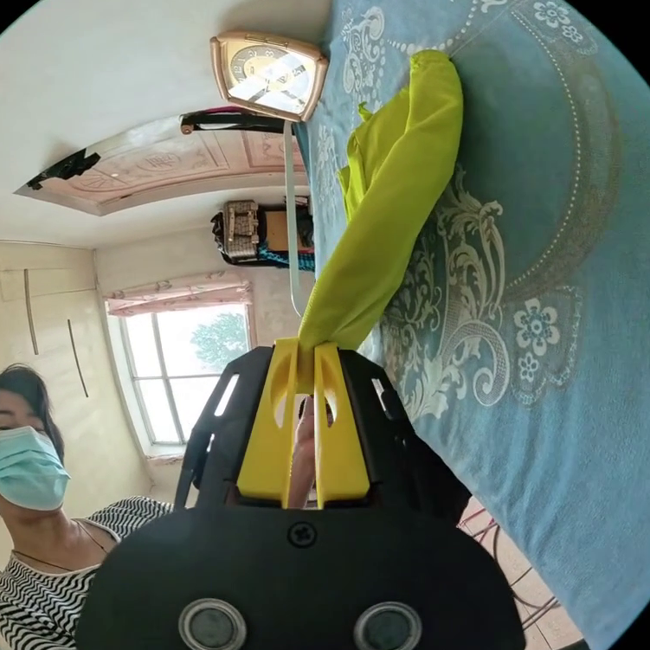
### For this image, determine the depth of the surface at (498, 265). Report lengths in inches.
7.3 in

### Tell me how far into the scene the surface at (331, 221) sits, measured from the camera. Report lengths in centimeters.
74.0 cm

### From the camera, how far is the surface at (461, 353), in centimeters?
23.7 cm

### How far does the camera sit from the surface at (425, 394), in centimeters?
29.5 cm

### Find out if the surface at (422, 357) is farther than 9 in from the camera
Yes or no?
yes

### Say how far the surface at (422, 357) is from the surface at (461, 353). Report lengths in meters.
0.075 m

